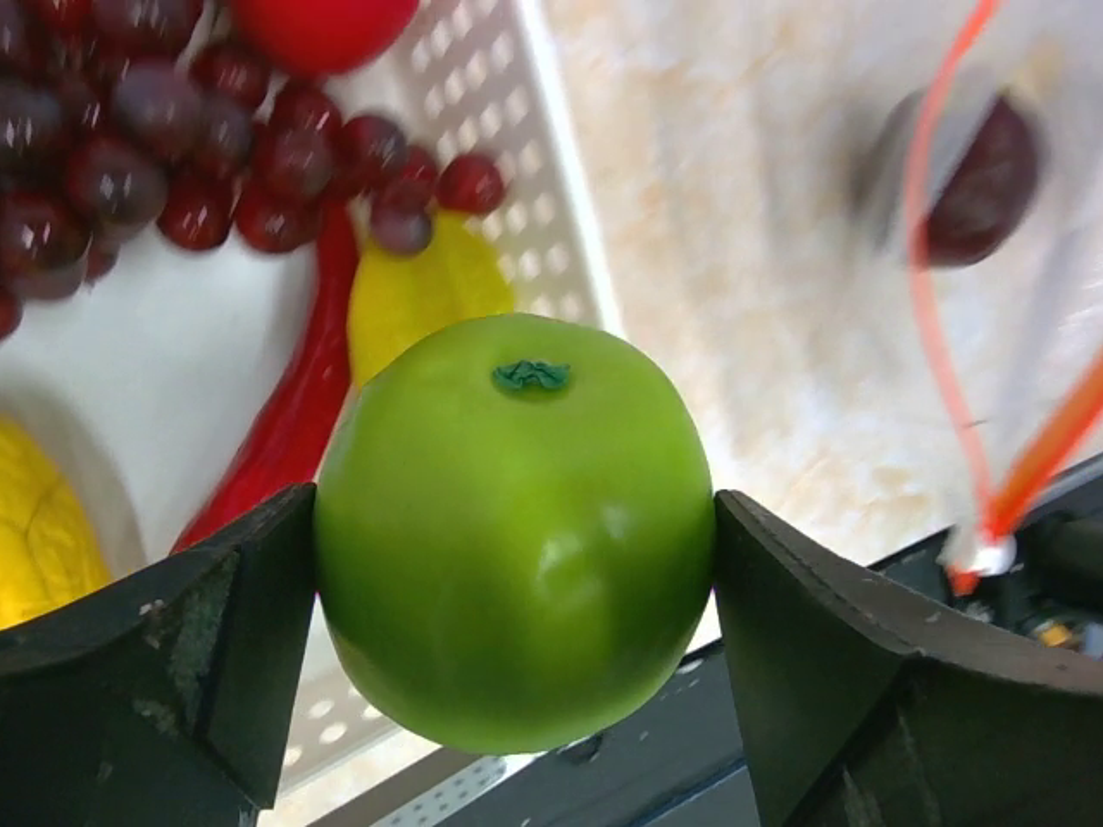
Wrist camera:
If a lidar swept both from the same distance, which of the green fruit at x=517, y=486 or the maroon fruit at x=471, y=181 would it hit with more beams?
The green fruit
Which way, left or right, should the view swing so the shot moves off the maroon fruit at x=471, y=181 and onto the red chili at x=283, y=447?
Left
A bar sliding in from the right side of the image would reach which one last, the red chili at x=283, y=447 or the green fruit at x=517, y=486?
The red chili
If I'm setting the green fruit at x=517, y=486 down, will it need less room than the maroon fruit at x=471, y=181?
No
